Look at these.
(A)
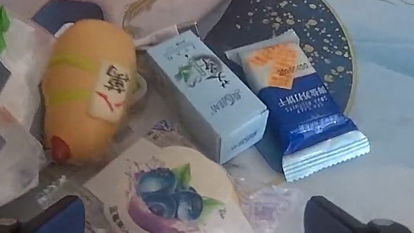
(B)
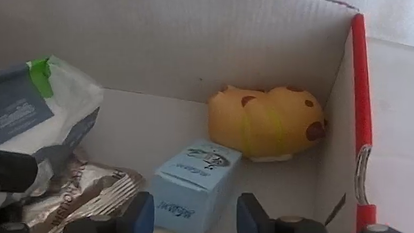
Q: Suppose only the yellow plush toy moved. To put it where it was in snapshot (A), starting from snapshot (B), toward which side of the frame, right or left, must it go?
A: left
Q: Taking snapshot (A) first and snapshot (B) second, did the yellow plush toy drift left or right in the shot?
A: right
